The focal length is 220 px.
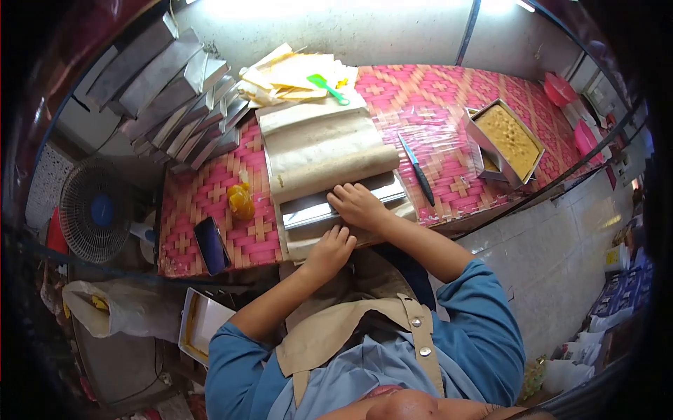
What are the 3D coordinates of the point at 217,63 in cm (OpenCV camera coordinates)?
(-29.5, -37.1, 39.7)

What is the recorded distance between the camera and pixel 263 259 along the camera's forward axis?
468 mm

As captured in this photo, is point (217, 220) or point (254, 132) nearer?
point (217, 220)

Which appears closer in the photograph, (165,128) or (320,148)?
(165,128)

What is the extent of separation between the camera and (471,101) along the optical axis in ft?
1.933

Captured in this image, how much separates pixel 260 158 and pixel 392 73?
21.79 inches

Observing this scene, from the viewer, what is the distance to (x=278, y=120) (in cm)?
53.6

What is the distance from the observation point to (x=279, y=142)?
548 millimetres

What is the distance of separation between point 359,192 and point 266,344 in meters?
0.368

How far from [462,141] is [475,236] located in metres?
0.819

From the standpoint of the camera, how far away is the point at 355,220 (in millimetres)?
449

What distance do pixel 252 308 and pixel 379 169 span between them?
0.395 meters

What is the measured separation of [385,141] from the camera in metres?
0.547

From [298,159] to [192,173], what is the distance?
356mm

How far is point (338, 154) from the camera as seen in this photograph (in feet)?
1.760

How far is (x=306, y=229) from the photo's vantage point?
49.2 cm

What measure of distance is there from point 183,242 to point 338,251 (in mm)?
443

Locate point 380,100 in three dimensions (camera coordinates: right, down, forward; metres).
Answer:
(0.151, -0.339, 0.601)

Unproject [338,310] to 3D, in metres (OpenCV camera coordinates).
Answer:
(0.010, 0.170, 0.329)

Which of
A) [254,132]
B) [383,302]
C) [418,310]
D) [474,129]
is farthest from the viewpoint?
[254,132]

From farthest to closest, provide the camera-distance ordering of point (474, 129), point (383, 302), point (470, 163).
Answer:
point (470, 163)
point (474, 129)
point (383, 302)

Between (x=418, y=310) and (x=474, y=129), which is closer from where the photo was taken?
(x=418, y=310)

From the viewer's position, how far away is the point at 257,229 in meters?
0.495
